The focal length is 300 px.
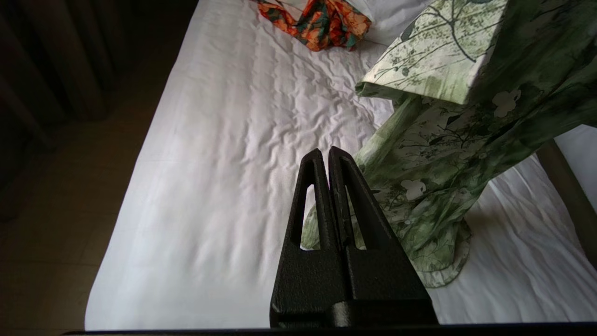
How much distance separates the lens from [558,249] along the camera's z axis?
763 millimetres

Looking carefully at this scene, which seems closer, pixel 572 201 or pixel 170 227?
pixel 170 227

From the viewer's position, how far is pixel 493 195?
2.691ft

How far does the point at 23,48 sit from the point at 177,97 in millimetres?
568

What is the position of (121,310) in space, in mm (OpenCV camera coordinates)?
(-303, 236, 505)

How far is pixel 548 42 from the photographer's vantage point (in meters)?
0.31

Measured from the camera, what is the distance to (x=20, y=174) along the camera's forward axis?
1.20 metres

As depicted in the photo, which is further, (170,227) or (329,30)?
(329,30)

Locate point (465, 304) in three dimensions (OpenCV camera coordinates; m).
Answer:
(0.358, 0.286, 0.638)

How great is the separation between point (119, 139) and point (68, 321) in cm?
75.0

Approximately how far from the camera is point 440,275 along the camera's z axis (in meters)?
0.66

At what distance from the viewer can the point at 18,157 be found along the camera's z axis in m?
1.22

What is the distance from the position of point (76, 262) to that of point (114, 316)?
0.75m

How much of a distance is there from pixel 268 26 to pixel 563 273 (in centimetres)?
111.3

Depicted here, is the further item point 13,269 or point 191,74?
point 13,269

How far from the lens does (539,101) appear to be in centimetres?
37.2

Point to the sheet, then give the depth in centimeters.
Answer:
[439,261], 67.3 centimeters

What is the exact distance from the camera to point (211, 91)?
81.6 cm
